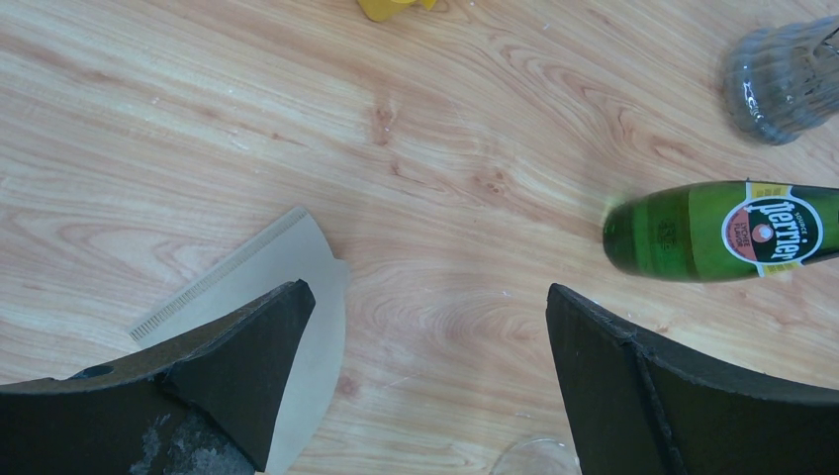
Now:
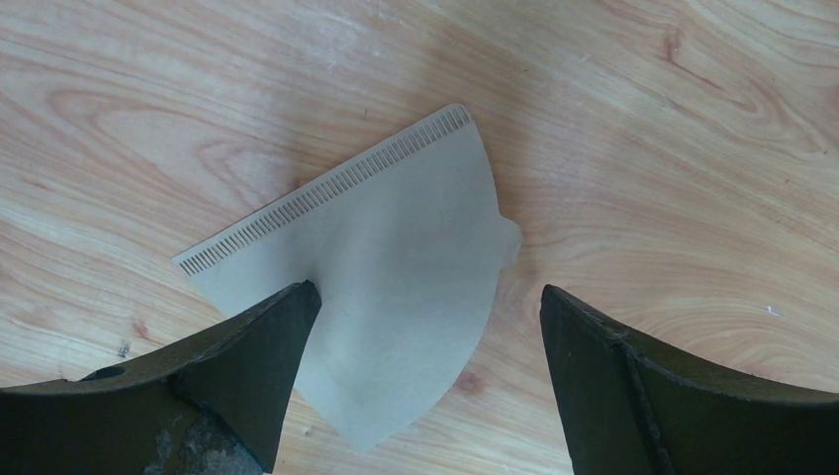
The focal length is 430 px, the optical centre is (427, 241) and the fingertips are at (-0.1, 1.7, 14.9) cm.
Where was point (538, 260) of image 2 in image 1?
[367, 285]
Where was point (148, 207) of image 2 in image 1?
[115, 291]
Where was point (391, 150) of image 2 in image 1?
[268, 234]
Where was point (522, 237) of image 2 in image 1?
[352, 272]
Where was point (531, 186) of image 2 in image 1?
[349, 242]
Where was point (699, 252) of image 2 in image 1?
[452, 265]
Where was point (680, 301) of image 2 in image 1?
[455, 297]
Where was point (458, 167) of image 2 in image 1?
[306, 237]
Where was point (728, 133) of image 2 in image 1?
[437, 202]
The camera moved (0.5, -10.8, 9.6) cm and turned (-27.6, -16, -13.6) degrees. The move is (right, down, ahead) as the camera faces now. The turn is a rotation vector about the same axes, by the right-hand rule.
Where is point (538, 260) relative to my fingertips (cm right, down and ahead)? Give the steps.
In image 1: (367, 285)
Lens distortion: small
Corrected for the turn = (367, 285) rotated by (27.6, 16, 13.6) degrees = (506, 68)
Shift in y = 68 - 260 = -192 px
Pixels from centre = 68 - 241 = -173 px
Depth = (focal length × move down - pixels from centre × move ahead) / shift = (430 × (-10.8) - (-173) × 9.6) / (-192) = (-4644 - (-1660.8)) / (-192) = -2983.2 / (-192) = 15.5 cm
Right of the camera = (x - centre x) × depth / focal length = (538 - 427) × 15.5 / 430 = 4.0 cm
Down from the camera = (y - centre y) × depth / focal length = (260 - 241) × 15.5 / 430 = 0.7 cm
Offset = (right, down, depth) - fingertips = (4.0, 0.7, 15.5) - (-0.1, 1.7, 14.9) = (4.1, -1.0, 0.6) cm
Would the fingertips close on that exact spot? maybe
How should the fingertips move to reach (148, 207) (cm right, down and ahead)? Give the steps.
In image 1: (115, 291)
Lens distortion: small
Corrected for the turn = (115, 291) rotated by (27.6, 16, 13.6) degrees = (273, 25)
Shift in y = 25 - 207 = -182 px
Pixels from centre = 25 - 241 = -216 px
Depth = (focal length × move down - pixels from centre × move ahead) / shift = (430 × (-10.8) - (-216) × 9.6) / (-182) = (-4644 - (-2073.6)) / (-182) = -2570.4 / (-182) = 14.1 cm
Right of the camera ≈ -9.3 cm
Down from the camera ≈ -1.1 cm
Offset = (right, down, depth) - fingertips = (-9.3, -1.1, 14.1) - (-0.1, 1.7, 14.9) = (-9.2, -2.8, -0.8) cm
Would the fingertips close on that exact spot? no
